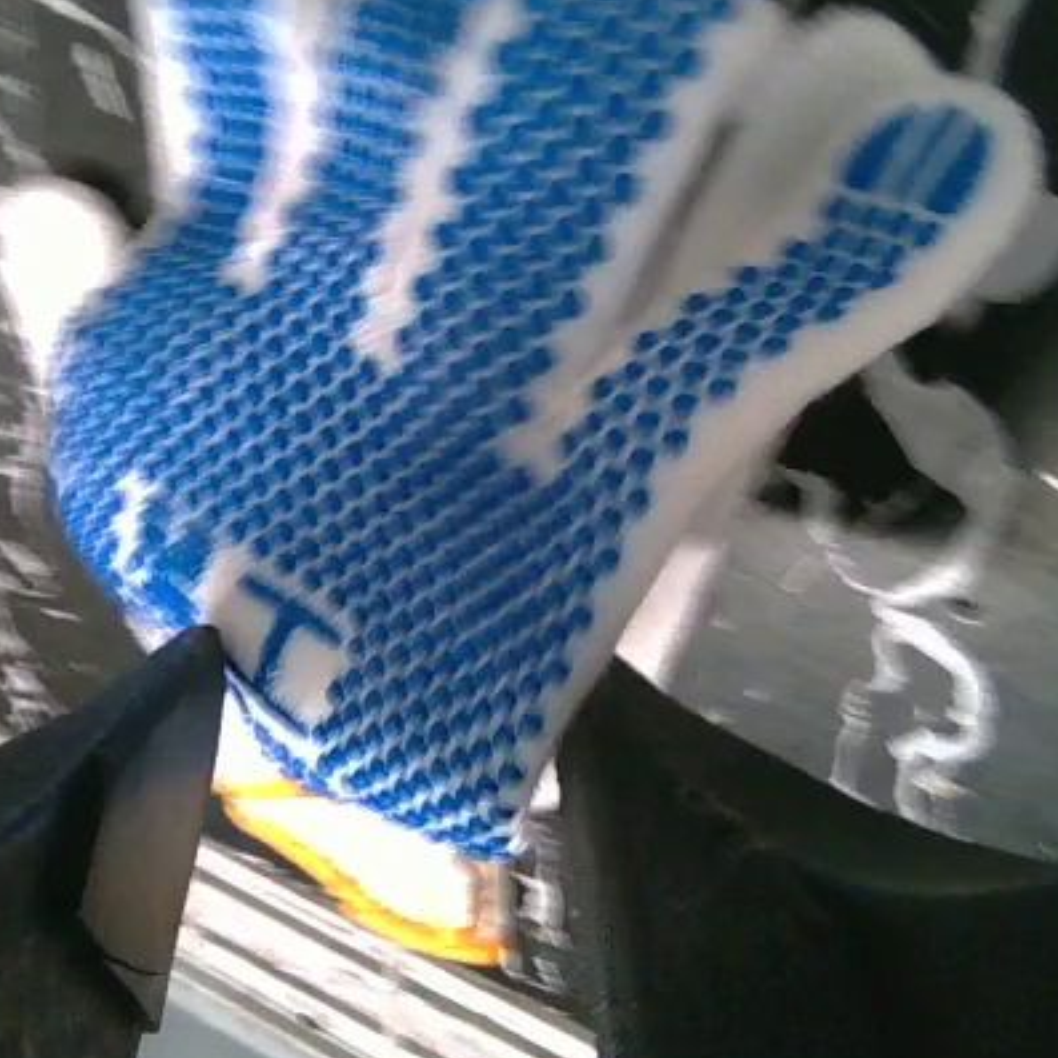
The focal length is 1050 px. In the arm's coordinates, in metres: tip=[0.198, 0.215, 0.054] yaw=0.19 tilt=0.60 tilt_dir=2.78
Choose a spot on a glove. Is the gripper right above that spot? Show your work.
Glove: at (398, 406)
Where the gripper would land: (386, 649)
Offset right in the picture ≈ 0.001 m
Offset up in the picture ≈ 0.039 m
Picture right, in the arm's axes = (cos(yaw), sin(yaw)) = (cos(0.19), sin(0.19)) = (0.982, 0.189)
Picture up, in the arm's axes = (-sin(yaw), cos(yaw)) = (-0.189, 0.982)
Move = offset right × picture right + offset up × picture up = 0.001 × (0.982, 0.189) + 0.039 × (-0.189, 0.982) = (-0.006, 0.038) m
Goal = tip + move = (0.198, 0.215) + (-0.006, 0.038) = (0.192, 0.253) m
Length of the move = √((-0.006)² + 0.038²) = 0.038 m
Lined up (within 0.02 m)? 0.038 ≥ 0.02, so no
